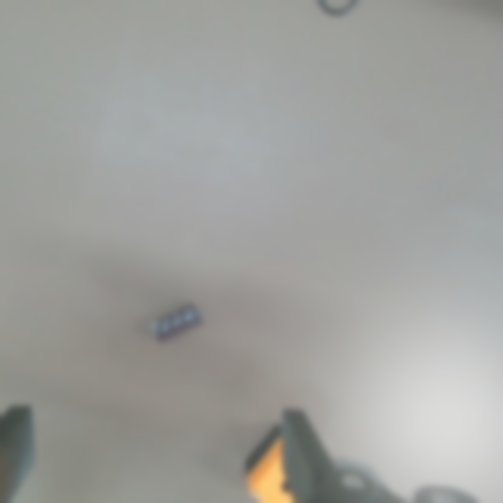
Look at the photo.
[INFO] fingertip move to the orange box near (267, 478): Right: 4.4 inches; down: 9.9 inches; forward: 13.6 inches
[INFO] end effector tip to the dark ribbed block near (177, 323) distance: 15.0 inches
